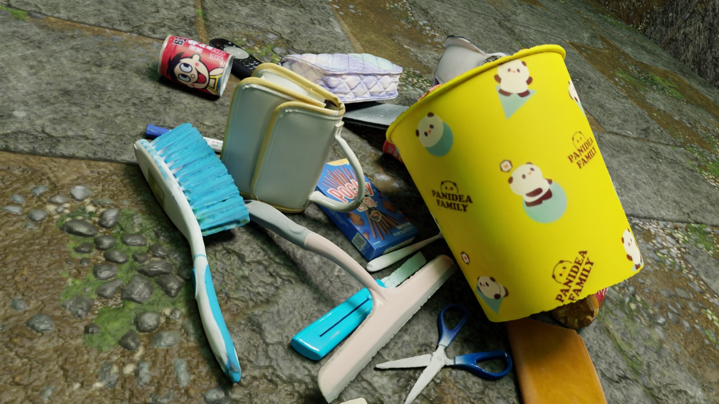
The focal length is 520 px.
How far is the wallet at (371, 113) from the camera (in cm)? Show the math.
Edge pixels: (345, 104), (401, 113)
Real span across the line of sight ≈ 9.5 cm
Apparent span = √((401 − 345)² + (113 − 104)²) = 57 px
Distance from the camera = focal length × real span / apparent span = 520 × 9.5 / 57 = 86.7 cm
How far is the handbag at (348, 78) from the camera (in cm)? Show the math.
Edge pixels: (286, 68), (401, 66)
Real span across the line of sight ≈ 19.7 cm
Apparent span = √((401 − 286)² + (68 − 66)²) = 115 px
Distance from the camera = focal length × real span / apparent span = 520 × 19.7 / 115 = 89.1 cm
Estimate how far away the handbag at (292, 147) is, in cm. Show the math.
Edge pixels: (283, 66), (283, 212)
Real span across the line of sight ≈ 17.0 cm
Apparent span = 212 − 66 = 146 px
Distance from the camera = focal length × real span / apparent span = 520 × 17.0 / 146 = 60.5 cm
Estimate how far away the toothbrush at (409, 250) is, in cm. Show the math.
Edge pixels: (366, 269), (442, 235)
Real span across the line of sight ≈ 11.0 cm
Apparent span = √((442 − 366)² + (269 − 235)²) = 83 px
Distance from the camera = focal length × real span / apparent span = 520 × 11.0 / 83 = 68.9 cm
